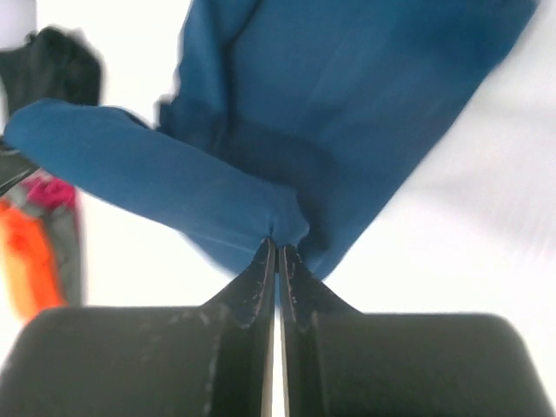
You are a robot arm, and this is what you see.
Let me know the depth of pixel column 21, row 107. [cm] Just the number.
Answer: 54.2
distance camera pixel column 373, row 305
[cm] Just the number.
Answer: 20.9
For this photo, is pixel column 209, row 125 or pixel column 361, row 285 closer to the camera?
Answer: pixel column 361, row 285
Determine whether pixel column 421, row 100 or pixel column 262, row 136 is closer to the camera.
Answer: pixel column 421, row 100
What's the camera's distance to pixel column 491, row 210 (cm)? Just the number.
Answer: 16.3
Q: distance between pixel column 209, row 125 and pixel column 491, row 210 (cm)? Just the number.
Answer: 19.7
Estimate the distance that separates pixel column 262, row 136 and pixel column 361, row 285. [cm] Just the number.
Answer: 12.2
